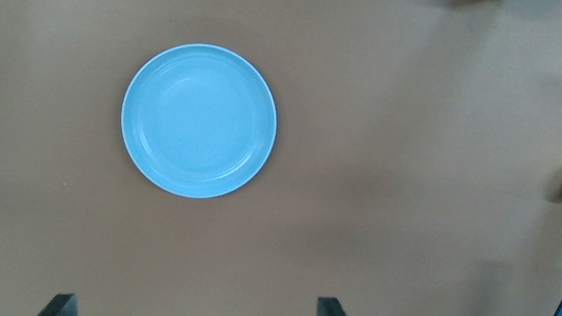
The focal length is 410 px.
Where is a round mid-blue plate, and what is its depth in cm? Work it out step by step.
Pixel: (198, 106)
Edges: (122, 121), (276, 121)
Apparent size = 276 − 122 = 154 px
Physical size ≈ 20.0 cm
Distance = focal length × physical size ÷ apparent size = 410 × 20.0 ÷ 154 = 53.2 cm
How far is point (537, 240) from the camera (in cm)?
58.2
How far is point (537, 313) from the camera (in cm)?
60.7
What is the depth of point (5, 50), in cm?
52.8
